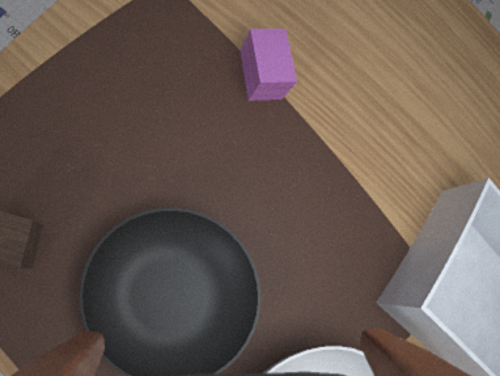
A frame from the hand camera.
Compared with the block @ column 267, row 64, the bin @ column 488, row 299 is farther from the lens by 8.1cm.
Relative to the camera, the bowl @ column 170, row 295 sits at a depth of 42.3cm.
Along the camera's viewing axis, the spot at column 281, row 190 is 47.8cm out.
The distance between the lens and the spot at column 27, row 171 is 41.2cm.
Measured from the camera, the farther of the spot at column 110, row 12 and the spot at column 369, row 76 is the spot at column 369, row 76.
Of the pair the spot at column 229, row 371 and the spot at column 321, row 90, the one farther out is the spot at column 321, row 90.
The scene depth at the spot at column 226, row 337 is 41.8cm.
